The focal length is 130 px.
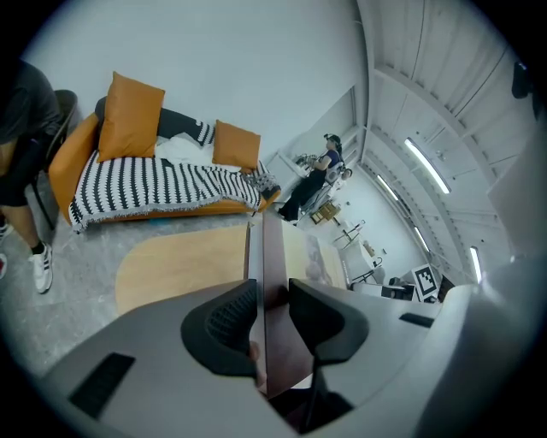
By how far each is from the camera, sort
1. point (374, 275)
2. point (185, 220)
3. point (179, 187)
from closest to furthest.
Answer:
point (179, 187)
point (185, 220)
point (374, 275)

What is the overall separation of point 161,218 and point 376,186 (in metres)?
6.400

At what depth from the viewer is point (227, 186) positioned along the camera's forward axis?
1.071 m

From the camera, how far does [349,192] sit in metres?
5.001

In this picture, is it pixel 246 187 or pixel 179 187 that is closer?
pixel 179 187

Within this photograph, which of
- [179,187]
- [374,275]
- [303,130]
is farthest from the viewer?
[374,275]

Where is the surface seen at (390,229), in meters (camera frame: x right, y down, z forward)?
(4.799, 0.559, 4.236)

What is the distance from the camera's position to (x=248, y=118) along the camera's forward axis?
3.825ft

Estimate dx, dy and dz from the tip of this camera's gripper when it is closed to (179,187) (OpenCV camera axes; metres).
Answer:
(-0.599, -0.234, 0.604)

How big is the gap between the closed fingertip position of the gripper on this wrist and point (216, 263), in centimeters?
50.3

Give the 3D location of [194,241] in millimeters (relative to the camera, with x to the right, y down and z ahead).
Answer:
(-342, 112, 511)

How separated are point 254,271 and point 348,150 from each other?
15.444ft

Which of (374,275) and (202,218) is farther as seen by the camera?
(374,275)

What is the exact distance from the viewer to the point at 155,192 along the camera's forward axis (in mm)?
577

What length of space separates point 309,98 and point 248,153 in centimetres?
113.1

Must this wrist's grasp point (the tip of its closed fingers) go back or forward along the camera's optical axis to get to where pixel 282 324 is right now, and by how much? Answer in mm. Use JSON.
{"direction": "back", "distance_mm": 21}

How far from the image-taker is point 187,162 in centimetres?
87.7

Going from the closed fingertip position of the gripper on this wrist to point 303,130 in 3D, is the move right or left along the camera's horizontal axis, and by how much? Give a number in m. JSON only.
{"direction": "right", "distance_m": 0.476}

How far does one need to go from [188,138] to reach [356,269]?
3.576 metres

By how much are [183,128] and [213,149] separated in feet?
1.077

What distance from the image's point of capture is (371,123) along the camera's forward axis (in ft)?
7.584

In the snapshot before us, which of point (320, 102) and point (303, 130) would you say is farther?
point (303, 130)

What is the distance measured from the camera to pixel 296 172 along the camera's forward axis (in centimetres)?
177.7

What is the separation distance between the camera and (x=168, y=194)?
0.641 m

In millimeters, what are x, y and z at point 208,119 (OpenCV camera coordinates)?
(-586, -877, 942)

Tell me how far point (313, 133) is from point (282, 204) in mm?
1530

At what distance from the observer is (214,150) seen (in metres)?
1.057
